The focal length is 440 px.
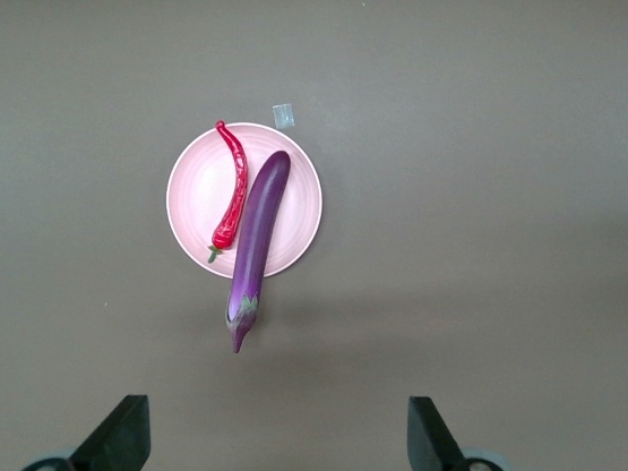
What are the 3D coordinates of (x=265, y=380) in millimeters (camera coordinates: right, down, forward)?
(-67, 199, 597)

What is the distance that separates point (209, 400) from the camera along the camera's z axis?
0.60 meters

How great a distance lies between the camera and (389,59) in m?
0.56

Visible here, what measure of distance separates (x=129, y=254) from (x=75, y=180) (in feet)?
0.40

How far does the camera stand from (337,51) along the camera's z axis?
0.56 meters

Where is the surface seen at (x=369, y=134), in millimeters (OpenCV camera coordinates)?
(72, -131, 570)

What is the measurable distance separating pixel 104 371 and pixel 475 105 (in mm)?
612

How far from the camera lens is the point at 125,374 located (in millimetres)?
598

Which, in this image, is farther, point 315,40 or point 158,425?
point 158,425

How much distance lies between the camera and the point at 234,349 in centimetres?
53.5

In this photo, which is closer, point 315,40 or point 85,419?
point 315,40

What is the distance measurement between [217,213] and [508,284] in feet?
1.30

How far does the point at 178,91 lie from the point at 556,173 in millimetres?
502

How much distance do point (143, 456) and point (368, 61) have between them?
0.53m

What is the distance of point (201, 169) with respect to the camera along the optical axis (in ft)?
1.86

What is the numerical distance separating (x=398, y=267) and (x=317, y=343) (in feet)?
0.49

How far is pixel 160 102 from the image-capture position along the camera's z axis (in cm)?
56.9

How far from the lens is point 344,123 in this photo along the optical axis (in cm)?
57.0

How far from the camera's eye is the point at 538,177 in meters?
0.57

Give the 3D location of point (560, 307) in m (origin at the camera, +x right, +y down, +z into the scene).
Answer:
(0.328, 0.096, 0.582)
